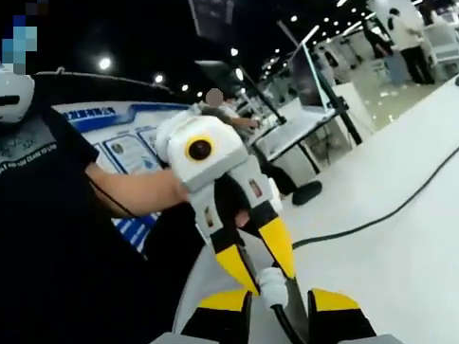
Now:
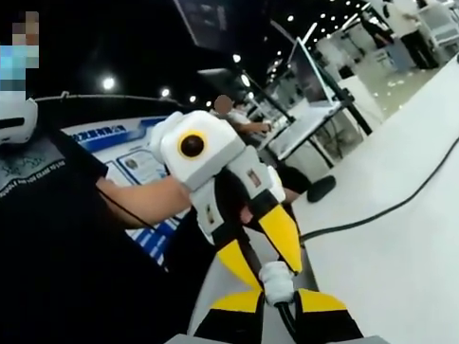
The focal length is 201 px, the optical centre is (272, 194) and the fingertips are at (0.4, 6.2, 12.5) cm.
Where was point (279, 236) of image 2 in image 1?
[276, 244]
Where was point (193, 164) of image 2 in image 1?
[198, 167]
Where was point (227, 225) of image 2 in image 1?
[225, 229]
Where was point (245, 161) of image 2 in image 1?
[247, 170]
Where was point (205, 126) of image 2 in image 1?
[214, 132]
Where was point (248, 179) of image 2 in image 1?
[250, 188]
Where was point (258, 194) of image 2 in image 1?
[259, 204]
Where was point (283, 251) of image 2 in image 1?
[279, 258]
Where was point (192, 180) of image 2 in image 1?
[193, 182]
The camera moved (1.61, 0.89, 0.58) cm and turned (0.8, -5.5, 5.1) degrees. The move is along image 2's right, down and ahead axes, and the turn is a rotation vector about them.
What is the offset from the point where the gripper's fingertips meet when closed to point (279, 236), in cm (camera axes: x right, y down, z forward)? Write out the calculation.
Same point in image 1: (276, 244)
Lens distortion: small
Without the rotation = (276, 244) rotated by (-0.8, 5.5, -5.1) degrees = (300, 246)
Disparity in x = 300 - 279 = 21 px
Pixels from centre = 300 - 272 = 28 px
Depth = (focal length * move right - pixels from centre * move ahead) / disparity = (201 * 1.61 - 28 * 0.58) / 21 = (323.61 - 16.24) / 21 = 307.37 / 21 = 14.6 cm
Right of the camera = (x - centre x) * depth / focal length = (279 - 272) * 14.6 / 201 = 0.5 cm
Down from the camera = (y - centre y) * depth / focal length = (236 - 194) * 14.6 / 201 = 3.1 cm
Offset = (right, down, depth) - fingertips = (0.5, 3.1, 14.6) - (0.4, 6.2, 12.5) = (0.1, -3.1, 2.1) cm
Is that point where the fingertips would close? no
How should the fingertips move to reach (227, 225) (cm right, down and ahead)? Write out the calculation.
Same point in image 1: (225, 229)
Lens distortion: small
Without the rotation = (225, 229) rotated by (-0.8, 5.5, -5.1) degrees = (248, 234)
Disparity in x = 248 - 227 = 21 px
Pixels from centre = 248 - 272 = -24 px
Depth = (focal length * move right - pixels from centre * move ahead) / disparity = (201 * 1.61 - (-24) * 0.58) / 21 = (323.61 - (-13.92)) / 21 = 337.53 / 21 = 16.1 cm
Right of the camera = (x - centre x) * depth / focal length = (227 - 272) * 16.1 / 201 = -3.6 cm
Down from the camera = (y - centre y) * depth / focal length = (225 - 194) * 16.1 / 201 = 2.5 cm
Offset = (right, down, depth) - fingertips = (-3.6, 2.5, 16.1) - (0.4, 6.2, 12.5) = (-4.0, -3.7, 3.6) cm
Is that point where the fingertips would close? no
